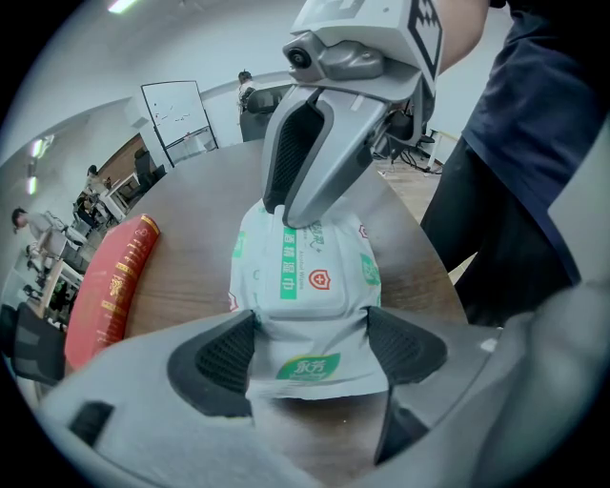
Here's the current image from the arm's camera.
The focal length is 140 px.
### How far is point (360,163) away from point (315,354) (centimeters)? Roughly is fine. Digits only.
12

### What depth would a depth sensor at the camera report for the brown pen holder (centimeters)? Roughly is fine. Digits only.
Not visible

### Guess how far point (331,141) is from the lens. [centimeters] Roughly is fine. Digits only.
8

